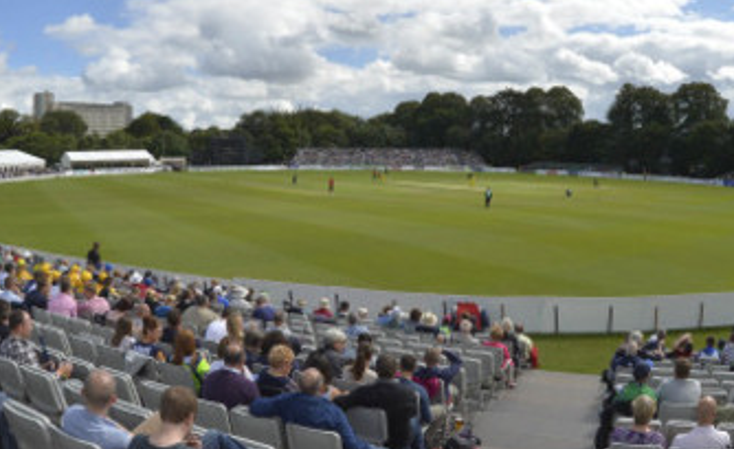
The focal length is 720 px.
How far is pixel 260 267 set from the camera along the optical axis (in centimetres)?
2762

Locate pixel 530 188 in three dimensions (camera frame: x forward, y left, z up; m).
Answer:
(71.91, -16.28, 3.59)

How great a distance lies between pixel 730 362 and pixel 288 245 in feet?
69.5

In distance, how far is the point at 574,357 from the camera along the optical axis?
17689 mm

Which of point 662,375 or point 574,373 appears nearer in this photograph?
point 662,375

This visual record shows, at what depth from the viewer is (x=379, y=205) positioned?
163 ft

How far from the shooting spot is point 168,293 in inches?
677

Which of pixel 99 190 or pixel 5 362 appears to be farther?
pixel 99 190

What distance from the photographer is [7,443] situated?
202 inches

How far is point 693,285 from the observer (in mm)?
25665

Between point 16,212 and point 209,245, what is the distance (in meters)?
20.9

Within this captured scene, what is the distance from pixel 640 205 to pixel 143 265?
130 feet

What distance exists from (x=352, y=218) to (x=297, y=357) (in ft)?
104

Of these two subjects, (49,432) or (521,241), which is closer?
(49,432)

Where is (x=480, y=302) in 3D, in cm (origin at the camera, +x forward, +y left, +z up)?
(1967, -308, -213)

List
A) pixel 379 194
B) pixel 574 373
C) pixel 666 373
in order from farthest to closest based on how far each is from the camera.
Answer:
1. pixel 379 194
2. pixel 574 373
3. pixel 666 373

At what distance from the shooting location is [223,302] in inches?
630

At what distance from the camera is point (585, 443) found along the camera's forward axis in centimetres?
996

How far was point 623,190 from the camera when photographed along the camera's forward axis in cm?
7178

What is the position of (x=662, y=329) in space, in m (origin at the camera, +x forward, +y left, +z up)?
(19.74, -8.06, -2.86)

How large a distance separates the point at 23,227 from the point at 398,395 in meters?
37.3

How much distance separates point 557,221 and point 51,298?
33804 mm

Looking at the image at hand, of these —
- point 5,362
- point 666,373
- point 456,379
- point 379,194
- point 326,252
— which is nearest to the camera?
point 5,362
